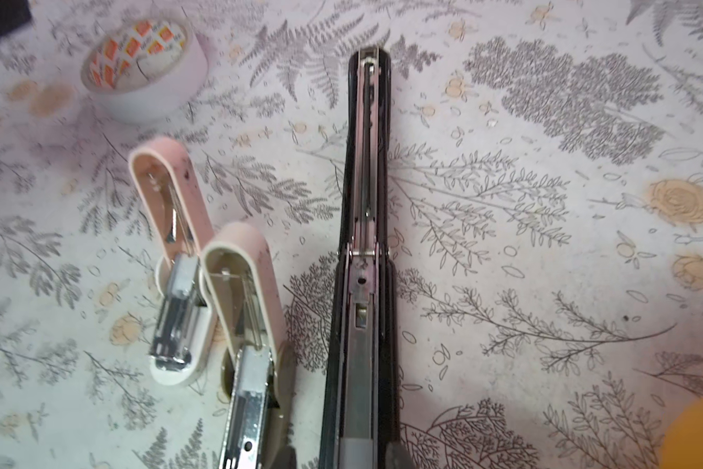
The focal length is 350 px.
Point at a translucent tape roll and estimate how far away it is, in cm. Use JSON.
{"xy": [146, 66], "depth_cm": 30.6}
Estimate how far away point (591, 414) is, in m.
0.152
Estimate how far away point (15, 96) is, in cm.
31.2
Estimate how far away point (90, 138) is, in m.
0.275
